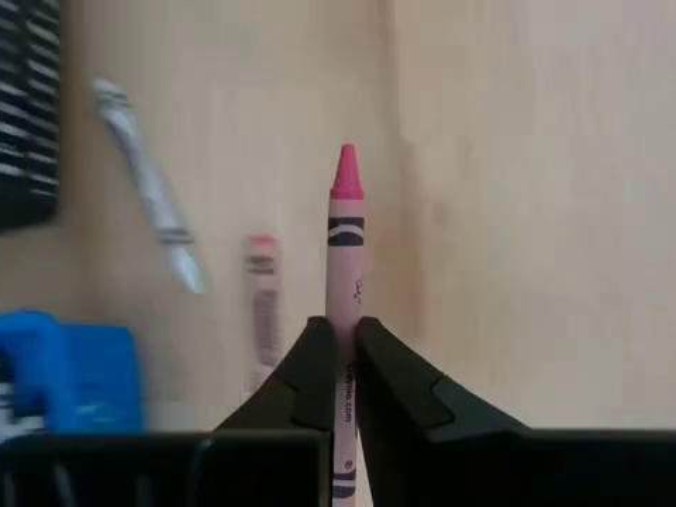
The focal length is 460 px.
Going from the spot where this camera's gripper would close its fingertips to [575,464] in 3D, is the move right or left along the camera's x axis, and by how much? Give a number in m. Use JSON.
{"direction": "right", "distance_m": 0.016}

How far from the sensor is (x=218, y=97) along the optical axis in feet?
0.570

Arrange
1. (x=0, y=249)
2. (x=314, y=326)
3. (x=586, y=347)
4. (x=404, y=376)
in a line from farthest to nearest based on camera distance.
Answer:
(x=0, y=249) → (x=586, y=347) → (x=314, y=326) → (x=404, y=376)

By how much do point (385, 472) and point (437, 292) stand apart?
0.094 m

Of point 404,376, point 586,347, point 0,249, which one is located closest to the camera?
point 404,376

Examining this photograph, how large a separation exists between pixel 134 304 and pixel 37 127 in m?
0.083

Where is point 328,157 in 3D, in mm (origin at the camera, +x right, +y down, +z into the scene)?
(-4, -36, 169)

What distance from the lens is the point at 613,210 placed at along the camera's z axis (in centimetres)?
15.9

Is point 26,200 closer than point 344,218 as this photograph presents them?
No

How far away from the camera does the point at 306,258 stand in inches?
6.73

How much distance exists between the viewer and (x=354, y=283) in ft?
0.339

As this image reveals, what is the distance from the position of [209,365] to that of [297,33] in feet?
0.433

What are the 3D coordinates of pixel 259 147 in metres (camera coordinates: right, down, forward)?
(-0.030, -0.040, 0.172)

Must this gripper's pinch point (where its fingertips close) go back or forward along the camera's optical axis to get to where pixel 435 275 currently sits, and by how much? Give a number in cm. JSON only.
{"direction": "forward", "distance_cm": 5.6}

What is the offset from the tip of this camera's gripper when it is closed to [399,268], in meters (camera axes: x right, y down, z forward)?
(0.020, -0.014, 0.058)

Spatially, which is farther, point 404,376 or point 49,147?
point 49,147

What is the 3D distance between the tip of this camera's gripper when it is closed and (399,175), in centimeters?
7.7

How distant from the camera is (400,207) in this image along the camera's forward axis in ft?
0.547

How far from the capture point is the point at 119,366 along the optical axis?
0.164 meters

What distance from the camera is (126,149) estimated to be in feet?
0.580

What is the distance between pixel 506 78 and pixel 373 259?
0.078 meters

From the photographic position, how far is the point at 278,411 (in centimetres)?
6.2

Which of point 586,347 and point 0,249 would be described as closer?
point 586,347

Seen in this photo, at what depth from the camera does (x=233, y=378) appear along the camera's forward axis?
6.92 inches

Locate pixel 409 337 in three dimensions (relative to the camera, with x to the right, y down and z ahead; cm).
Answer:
(2.5, 3.0, 16.7)

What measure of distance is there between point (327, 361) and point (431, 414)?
0.023 meters

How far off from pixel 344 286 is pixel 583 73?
119mm
